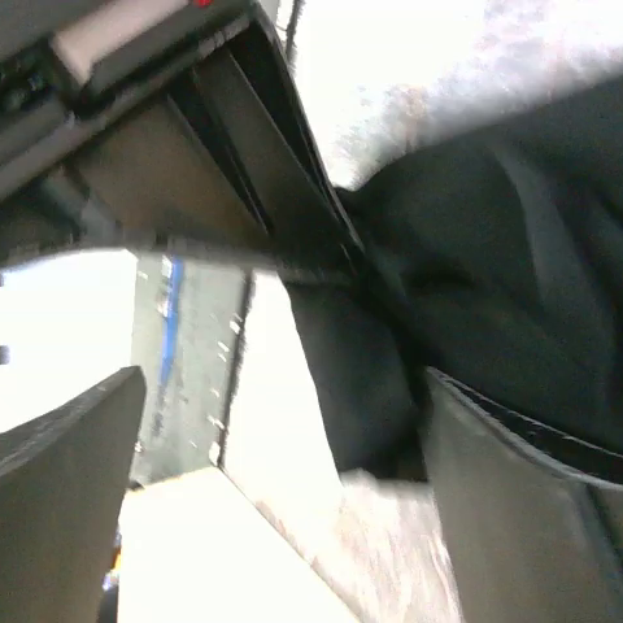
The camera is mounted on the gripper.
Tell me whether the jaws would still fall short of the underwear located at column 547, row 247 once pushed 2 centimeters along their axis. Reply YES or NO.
NO.

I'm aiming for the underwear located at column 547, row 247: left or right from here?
Right.

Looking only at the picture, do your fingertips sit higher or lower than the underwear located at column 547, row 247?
Lower.

